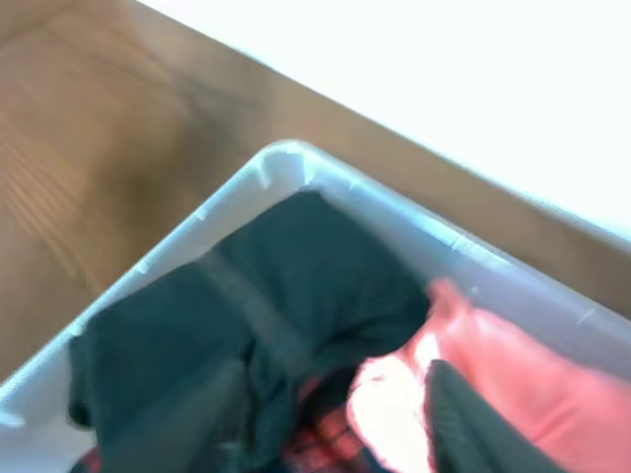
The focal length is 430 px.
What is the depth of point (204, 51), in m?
0.604
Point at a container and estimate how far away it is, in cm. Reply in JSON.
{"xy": [15, 439], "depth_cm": 24.1}
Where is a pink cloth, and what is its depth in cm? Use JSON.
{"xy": [610, 429], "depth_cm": 22.1}
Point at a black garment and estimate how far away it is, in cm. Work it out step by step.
Pixel: (297, 302)
Edge pixels: (98, 440), (396, 258)
Size in pixels = √((396 - 98)² + (440 - 258)²) = 349 px
Physical size ≈ 19.2 cm
Depth = focal length × physical size / size in pixels = 430 × 19.2 / 349 = 23.7 cm
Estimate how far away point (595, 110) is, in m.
0.335
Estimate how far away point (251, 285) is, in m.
0.263
